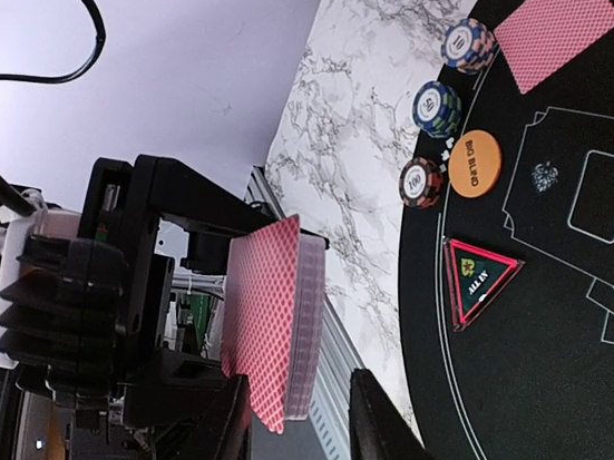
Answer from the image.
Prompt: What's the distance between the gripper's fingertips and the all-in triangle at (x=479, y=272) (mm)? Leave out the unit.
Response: 184

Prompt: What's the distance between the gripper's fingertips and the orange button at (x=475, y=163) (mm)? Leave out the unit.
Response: 215

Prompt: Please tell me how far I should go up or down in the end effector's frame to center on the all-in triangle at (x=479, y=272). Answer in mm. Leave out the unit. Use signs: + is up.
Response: -61

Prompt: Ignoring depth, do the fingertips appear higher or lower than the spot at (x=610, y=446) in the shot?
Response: higher

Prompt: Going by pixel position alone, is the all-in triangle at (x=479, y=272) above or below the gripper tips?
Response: above

